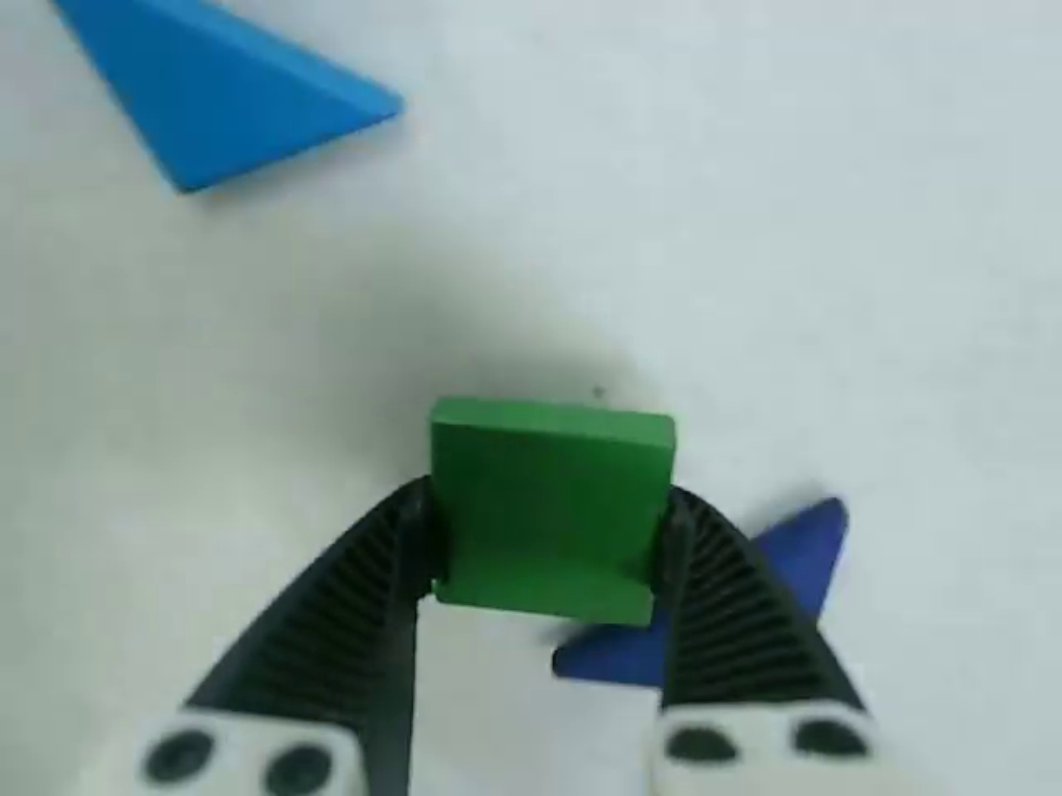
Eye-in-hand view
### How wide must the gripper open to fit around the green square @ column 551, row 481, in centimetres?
3

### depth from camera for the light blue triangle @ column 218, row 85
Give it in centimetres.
10

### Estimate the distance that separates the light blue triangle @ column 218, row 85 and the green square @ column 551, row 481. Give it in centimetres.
7

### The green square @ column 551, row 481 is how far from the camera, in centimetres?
11

